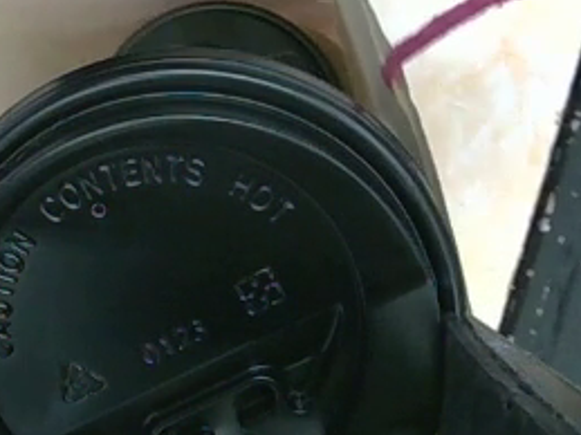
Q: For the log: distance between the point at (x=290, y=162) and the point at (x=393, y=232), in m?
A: 0.018 m
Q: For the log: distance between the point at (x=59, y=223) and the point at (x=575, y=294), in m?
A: 0.343 m
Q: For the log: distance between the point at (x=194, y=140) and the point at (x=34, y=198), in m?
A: 0.024 m
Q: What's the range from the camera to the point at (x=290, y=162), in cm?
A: 13.8 cm
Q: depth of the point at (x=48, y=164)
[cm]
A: 13.5 cm
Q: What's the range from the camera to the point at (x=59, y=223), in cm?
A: 13.8 cm
